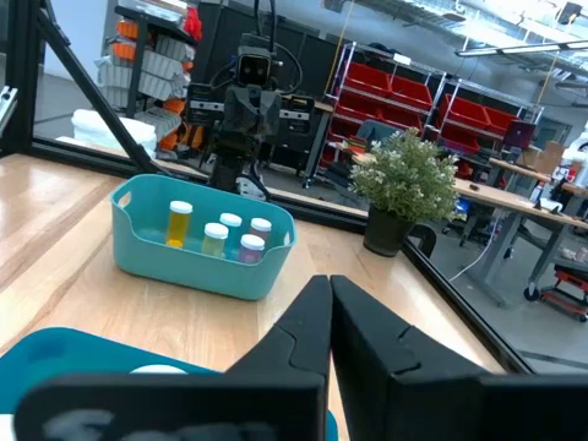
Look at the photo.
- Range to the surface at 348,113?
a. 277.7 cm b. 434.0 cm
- b. 434.0 cm
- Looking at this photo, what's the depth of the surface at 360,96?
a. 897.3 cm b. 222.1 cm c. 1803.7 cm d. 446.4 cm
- d. 446.4 cm
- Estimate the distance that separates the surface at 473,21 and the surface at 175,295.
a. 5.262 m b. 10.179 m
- a. 5.262 m
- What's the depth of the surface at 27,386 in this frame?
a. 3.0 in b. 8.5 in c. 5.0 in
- b. 8.5 in
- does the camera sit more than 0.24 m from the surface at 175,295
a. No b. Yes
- b. Yes
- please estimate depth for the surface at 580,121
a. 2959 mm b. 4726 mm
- b. 4726 mm
